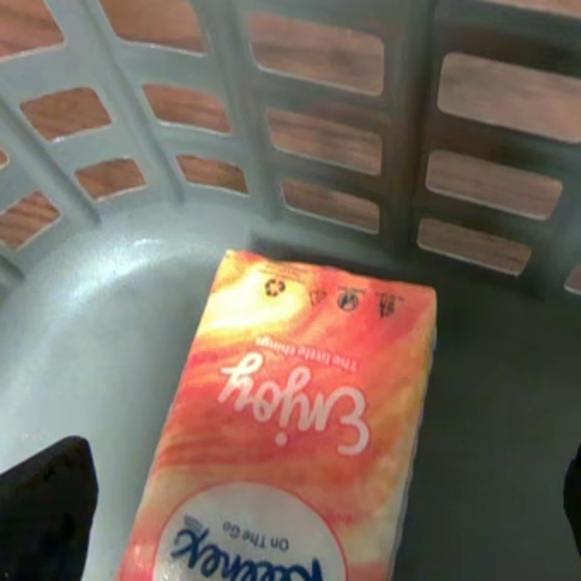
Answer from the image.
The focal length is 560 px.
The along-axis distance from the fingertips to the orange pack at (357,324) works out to 37 mm.
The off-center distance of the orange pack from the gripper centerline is 7 mm to the right.
